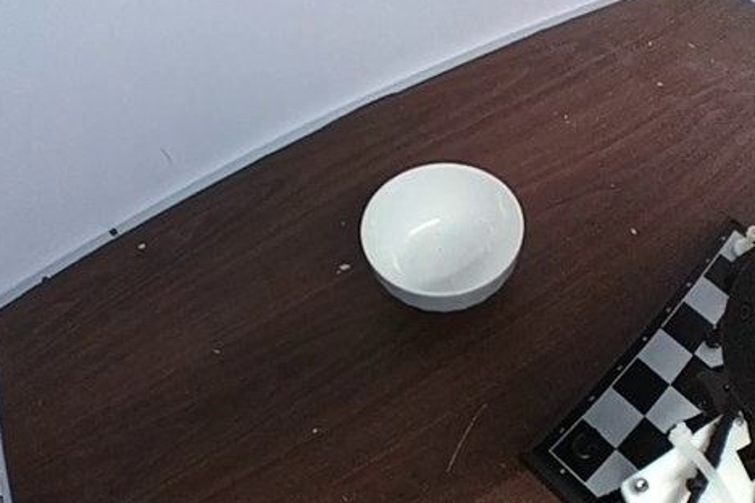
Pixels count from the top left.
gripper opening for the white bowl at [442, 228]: 11.6 cm
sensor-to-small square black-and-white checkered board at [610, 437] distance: 32.1 cm
